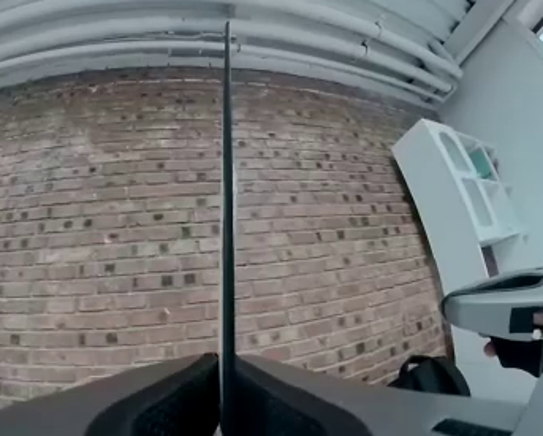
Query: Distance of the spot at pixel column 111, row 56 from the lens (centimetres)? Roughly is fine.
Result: 105 centimetres
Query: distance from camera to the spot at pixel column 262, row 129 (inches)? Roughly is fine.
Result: 46 inches
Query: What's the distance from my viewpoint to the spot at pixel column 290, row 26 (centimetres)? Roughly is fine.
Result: 121 centimetres
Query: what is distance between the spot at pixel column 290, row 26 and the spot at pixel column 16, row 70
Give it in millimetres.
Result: 1656 millimetres
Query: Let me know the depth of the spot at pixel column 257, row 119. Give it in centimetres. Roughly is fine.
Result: 119 centimetres
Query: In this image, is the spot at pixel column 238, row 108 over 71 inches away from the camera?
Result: no
